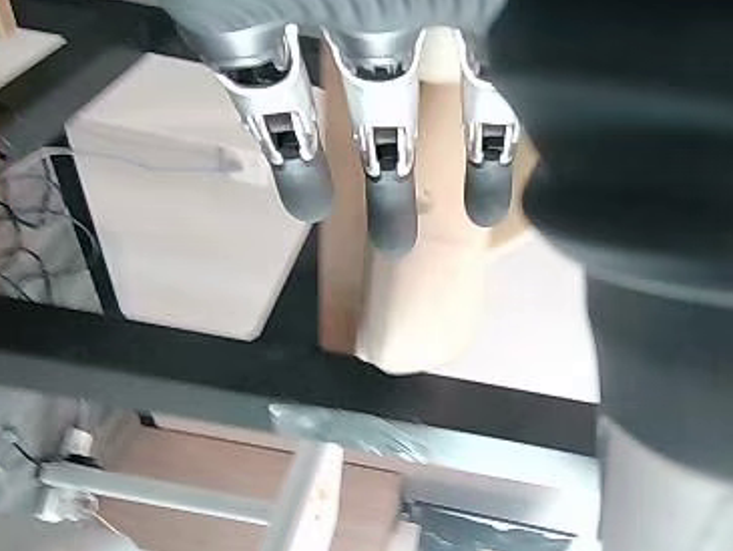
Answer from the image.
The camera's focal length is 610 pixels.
Query: distance camera the surface at <687, 491>
Result: 2.4 inches.
Query: How much more distant than the surface at <697, 479> is the surface at <545, 433>?
Result: 4.3 inches.
Query: Straight-line distance, the surface at <545, 433> to the surface at <438, 31>?
Result: 4.4 inches.
Query: Distance from camera to the surface at <438, 31> minus distance to the surface at <653, 97>: what is it?
Result: 3.5 inches.
